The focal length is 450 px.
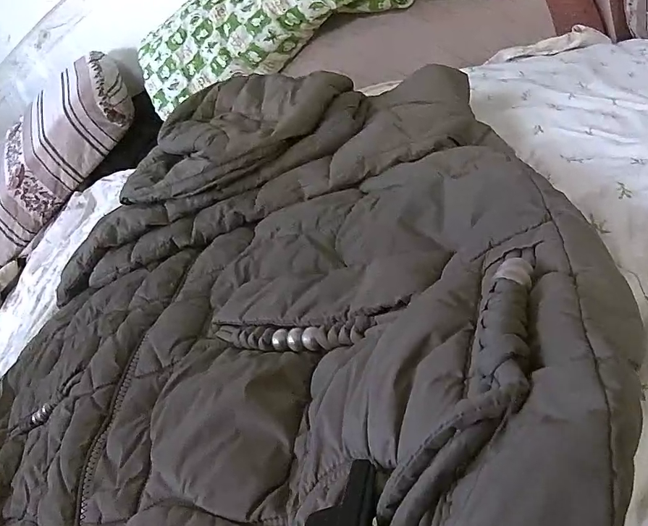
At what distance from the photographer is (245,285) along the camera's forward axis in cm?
27.9

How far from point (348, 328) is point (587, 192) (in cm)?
19.1

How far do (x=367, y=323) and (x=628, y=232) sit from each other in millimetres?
157

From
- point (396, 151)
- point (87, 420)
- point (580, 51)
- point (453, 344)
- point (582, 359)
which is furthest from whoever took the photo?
point (580, 51)

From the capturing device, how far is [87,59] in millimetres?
850

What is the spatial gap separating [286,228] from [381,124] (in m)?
0.135

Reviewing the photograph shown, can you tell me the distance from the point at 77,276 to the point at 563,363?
496 millimetres

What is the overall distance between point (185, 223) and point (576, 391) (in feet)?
1.281

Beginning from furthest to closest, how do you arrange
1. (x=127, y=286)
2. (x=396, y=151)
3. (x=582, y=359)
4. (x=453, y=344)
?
(x=127, y=286)
(x=396, y=151)
(x=453, y=344)
(x=582, y=359)

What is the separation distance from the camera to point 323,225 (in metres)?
0.301

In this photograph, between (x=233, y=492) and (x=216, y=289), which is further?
(x=216, y=289)

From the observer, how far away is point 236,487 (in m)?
0.154

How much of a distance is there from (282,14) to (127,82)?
0.599 metres

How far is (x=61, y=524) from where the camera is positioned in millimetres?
183

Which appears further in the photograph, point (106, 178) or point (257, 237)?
point (106, 178)

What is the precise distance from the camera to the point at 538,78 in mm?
495

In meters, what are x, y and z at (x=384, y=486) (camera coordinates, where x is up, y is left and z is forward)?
(-0.052, -0.013, 0.094)

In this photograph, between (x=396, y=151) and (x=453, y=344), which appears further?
(x=396, y=151)

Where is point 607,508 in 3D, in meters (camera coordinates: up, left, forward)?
(-0.043, -0.050, 0.058)

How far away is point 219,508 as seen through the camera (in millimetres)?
150

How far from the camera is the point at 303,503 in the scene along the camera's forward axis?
0.455 ft

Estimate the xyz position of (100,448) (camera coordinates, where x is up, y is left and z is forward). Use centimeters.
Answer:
(-9.5, 13.3, 21.5)

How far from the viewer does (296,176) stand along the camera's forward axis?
386 millimetres
